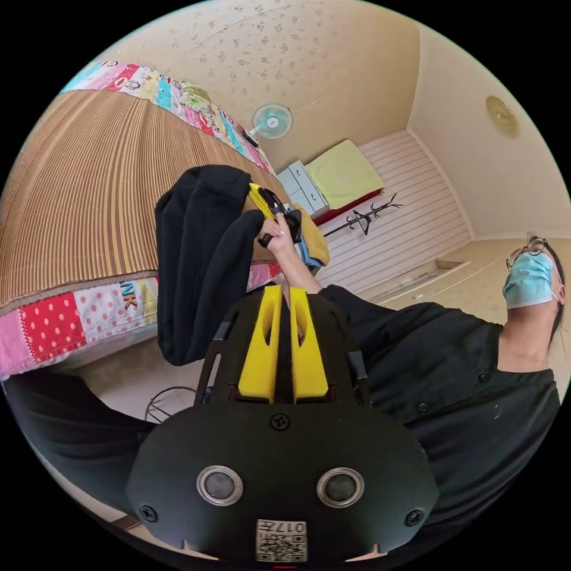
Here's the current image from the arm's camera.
Along the viewing direction, how far away is pixel (345, 257)? Tell me briefly.

The depth of pixel (345, 257) is 8.3 feet.

Can you estimate how far pixel (318, 144) is from pixel (395, 238)? Tell me briefly.

The 3D distance between pixel (395, 238) and pixel (318, 144) comes to 6.0 feet.

Please compare pixel (370, 193) and pixel (362, 237) and say which is nearer to the camera. Tell me briefly.

Checking pixel (370, 193) against pixel (362, 237), the one with less depth is pixel (370, 193).

distance from pixel (345, 257) to pixel (370, 193)? Tell me briefly.

In the real scene, pixel (345, 257) and pixel (370, 193) are separated by 3.5 feet, point to point.

How far is pixel (331, 269) from where the picture was taken? Tell me briefly.

Seen from the camera, pixel (331, 269) lies at a depth of 8.8 feet.

